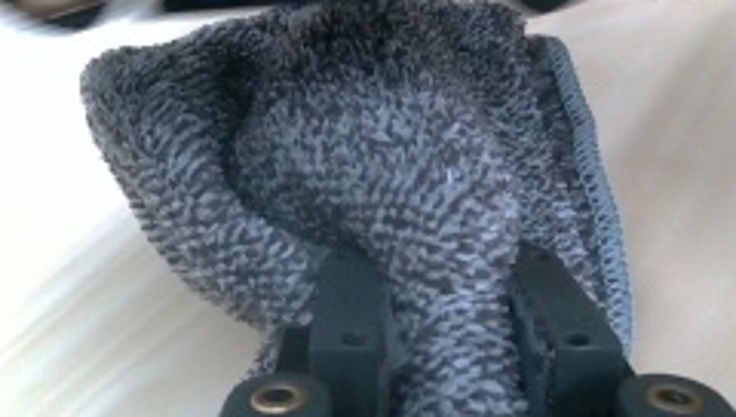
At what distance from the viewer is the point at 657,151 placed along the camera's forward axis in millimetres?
194

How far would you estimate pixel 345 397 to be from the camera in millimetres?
74

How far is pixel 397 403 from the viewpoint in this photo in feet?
0.27

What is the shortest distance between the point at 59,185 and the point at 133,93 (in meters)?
0.10

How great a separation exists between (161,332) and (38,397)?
0.101 feet

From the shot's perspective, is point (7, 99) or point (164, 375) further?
point (7, 99)

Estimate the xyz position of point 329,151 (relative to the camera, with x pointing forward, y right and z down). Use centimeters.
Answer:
(10.0, -0.6, -0.8)

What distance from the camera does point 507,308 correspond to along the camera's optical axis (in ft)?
0.29

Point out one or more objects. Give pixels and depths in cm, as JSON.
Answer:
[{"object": "grey cloth", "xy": [397, 176], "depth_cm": 9.8}]

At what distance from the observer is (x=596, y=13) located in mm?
226

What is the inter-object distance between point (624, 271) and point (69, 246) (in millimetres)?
136

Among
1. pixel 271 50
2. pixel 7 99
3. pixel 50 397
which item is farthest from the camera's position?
pixel 7 99

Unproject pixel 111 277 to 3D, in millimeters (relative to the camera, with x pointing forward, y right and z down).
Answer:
(169, -65, 18)

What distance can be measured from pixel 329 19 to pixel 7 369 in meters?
0.11

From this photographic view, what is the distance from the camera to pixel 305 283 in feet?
0.32

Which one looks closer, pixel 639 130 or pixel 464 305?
pixel 464 305

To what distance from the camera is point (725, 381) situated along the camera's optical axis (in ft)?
0.51

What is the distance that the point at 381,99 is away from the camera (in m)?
0.10
